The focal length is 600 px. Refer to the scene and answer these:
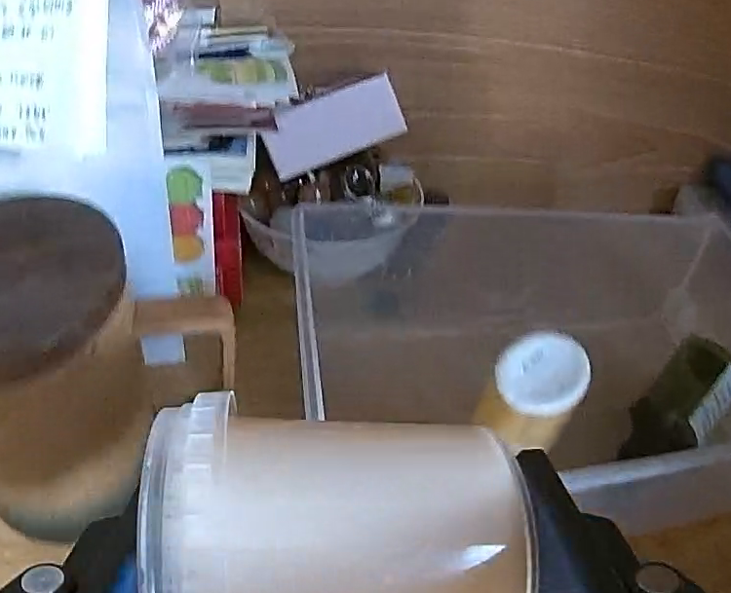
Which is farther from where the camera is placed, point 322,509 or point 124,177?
point 124,177

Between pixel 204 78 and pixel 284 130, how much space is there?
0.062 meters

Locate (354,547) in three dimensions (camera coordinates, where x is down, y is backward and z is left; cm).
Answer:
(3.9, -8.9, 0.2)

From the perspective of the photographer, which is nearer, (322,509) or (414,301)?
(322,509)

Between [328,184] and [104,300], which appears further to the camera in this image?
[328,184]

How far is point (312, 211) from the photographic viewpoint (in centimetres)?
27.5

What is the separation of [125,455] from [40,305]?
0.071 metres

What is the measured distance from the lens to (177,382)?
0.287 m

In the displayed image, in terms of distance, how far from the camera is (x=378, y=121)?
0.295 metres

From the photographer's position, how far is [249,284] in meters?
0.339

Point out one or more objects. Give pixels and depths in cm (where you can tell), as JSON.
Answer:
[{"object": "clear plastic bin", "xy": [673, 490]}, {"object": "dark green bottle", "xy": [685, 396], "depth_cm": 24.8}, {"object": "brown lidded mug", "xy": [32, 360], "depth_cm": 15.1}, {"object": "yellow bottle", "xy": [534, 387], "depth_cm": 17.1}]

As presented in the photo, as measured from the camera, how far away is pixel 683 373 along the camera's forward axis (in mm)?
257

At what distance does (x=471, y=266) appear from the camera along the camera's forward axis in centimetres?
30.7

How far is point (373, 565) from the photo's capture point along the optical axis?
3.45 inches

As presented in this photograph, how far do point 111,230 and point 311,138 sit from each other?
0.131 metres

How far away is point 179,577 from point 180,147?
8.30 inches

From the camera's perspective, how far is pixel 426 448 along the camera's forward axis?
0.106 m

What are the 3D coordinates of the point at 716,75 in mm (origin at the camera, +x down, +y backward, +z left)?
(-180, -396, -280)
